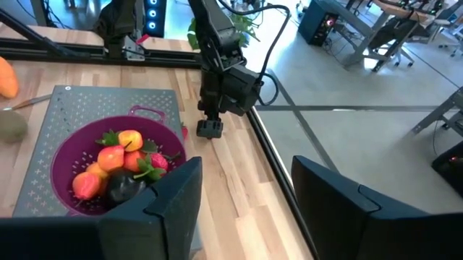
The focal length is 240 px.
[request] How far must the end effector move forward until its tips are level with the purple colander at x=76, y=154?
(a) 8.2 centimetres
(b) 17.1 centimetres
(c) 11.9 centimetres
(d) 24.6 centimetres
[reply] (b) 17.1 centimetres
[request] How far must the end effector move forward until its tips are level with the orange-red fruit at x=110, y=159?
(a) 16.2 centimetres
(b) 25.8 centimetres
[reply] (a) 16.2 centimetres
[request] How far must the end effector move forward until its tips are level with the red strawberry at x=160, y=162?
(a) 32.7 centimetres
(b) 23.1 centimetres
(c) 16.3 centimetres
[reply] (c) 16.3 centimetres
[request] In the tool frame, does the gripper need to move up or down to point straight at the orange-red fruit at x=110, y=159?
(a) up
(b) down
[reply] (b) down
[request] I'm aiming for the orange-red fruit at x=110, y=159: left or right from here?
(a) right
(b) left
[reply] (b) left
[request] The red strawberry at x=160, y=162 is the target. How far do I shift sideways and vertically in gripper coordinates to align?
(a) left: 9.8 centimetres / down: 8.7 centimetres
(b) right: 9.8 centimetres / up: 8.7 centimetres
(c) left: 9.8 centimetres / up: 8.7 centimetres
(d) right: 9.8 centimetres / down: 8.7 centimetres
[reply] (a) left: 9.8 centimetres / down: 8.7 centimetres
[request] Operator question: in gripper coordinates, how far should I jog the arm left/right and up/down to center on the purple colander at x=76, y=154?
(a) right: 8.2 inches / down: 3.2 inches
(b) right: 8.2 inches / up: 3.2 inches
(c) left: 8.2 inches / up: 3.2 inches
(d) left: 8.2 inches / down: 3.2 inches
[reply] (d) left: 8.2 inches / down: 3.2 inches
